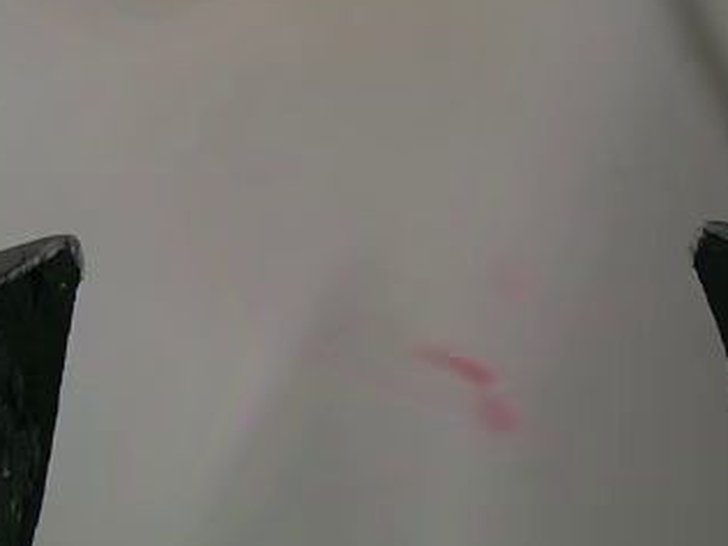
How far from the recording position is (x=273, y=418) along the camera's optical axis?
0.509 feet

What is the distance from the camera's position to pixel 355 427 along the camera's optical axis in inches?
6.15

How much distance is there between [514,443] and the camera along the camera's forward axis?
0.155 m

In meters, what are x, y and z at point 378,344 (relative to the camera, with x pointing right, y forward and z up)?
(0.002, 0.166, -0.012)

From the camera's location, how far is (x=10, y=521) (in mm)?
79

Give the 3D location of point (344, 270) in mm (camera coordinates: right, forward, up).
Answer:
(-4, 174, 1)

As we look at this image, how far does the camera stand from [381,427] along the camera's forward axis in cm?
15.7

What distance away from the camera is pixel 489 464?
0.153 meters

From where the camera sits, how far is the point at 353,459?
0.152m

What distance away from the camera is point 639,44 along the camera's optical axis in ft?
0.704

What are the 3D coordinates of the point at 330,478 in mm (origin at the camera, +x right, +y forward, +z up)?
(-6, 150, -33)

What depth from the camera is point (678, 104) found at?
0.667ft
